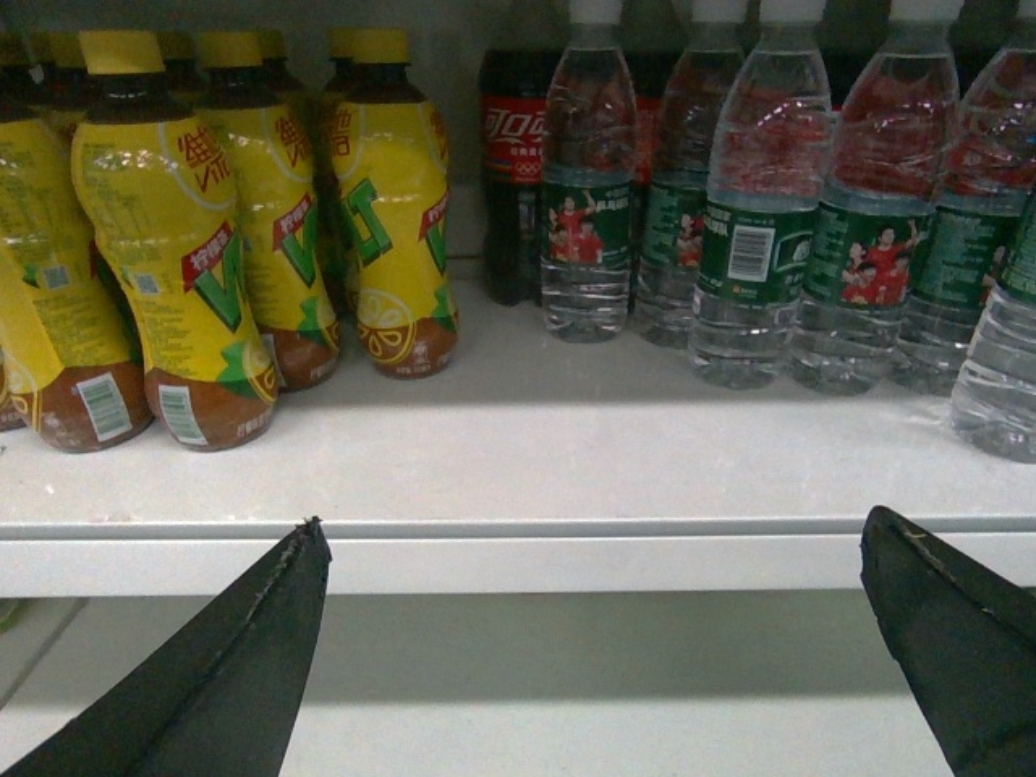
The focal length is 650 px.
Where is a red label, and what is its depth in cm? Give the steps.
Pixel: (512, 120)
Opposite edges: (508, 181), (513, 97)
Size in pixels = √((513 − 508)² + (181 − 97)²) = 84 px
Real size ≈ 5.7 cm
Distance from the camera = focal length × real size / size in pixels = 650 × 5.7 / 84 = 44.1 cm
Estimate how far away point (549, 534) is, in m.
0.32
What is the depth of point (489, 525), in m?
0.31
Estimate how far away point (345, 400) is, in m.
0.41
